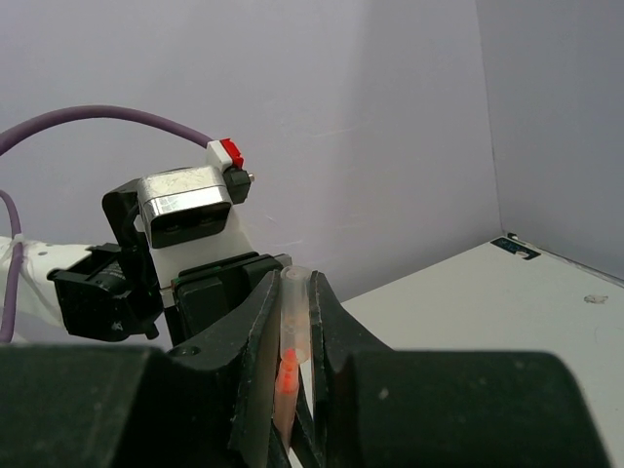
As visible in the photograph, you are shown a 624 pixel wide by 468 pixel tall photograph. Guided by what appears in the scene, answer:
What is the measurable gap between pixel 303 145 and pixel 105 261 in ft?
1.53

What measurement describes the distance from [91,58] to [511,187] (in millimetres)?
815

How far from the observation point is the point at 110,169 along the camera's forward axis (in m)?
0.65

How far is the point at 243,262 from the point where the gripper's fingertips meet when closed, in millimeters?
83

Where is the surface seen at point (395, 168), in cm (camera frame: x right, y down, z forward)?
(16.8, -14.5, 77.3)

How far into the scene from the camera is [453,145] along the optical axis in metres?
0.79

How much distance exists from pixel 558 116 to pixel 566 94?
40 mm

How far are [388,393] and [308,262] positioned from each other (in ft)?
2.50

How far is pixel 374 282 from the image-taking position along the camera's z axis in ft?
2.78

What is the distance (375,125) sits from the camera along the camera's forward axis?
736mm

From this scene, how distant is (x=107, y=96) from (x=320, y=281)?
0.63 metres

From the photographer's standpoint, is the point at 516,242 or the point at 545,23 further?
the point at 516,242

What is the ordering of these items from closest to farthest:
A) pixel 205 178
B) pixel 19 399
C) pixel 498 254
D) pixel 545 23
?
pixel 19 399
pixel 205 178
pixel 545 23
pixel 498 254

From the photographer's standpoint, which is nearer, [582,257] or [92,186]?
[92,186]

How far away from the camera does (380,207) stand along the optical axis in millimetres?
793

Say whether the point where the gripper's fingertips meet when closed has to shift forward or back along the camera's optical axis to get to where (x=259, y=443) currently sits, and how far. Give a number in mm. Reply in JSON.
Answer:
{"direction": "back", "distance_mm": 63}

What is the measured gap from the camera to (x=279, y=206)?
0.74m

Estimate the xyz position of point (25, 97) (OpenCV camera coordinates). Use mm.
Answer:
(-443, -219, 583)

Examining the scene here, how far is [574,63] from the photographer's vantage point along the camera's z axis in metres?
0.58

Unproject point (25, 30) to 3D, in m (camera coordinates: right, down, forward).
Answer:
(-0.423, -0.309, 0.559)

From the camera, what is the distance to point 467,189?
83.0 cm

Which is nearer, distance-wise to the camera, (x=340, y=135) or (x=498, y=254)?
(x=340, y=135)

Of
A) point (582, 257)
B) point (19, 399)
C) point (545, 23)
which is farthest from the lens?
point (582, 257)

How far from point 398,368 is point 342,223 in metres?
0.75

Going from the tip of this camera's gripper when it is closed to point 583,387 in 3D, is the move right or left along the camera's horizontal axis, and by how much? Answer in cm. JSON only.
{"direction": "right", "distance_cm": 33.9}

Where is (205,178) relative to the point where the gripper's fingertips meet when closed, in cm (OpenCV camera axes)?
(-4.8, -4.8, 4.5)

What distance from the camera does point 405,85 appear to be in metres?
0.72
